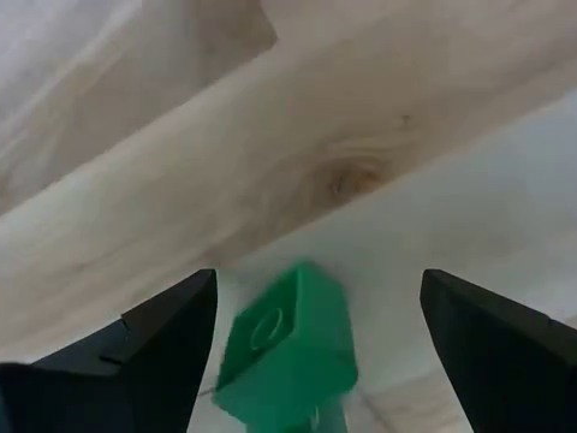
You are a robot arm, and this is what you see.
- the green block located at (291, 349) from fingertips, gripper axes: Left 0.01 m, then down 0.00 m, then back 0.02 m.
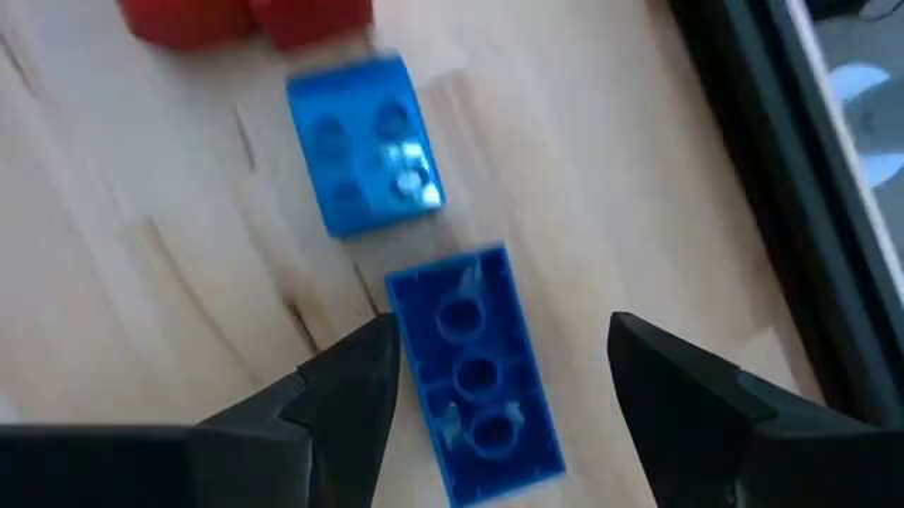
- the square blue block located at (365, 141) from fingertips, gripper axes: Left 0.03 m, then up 0.04 m, then forward 0.02 m.
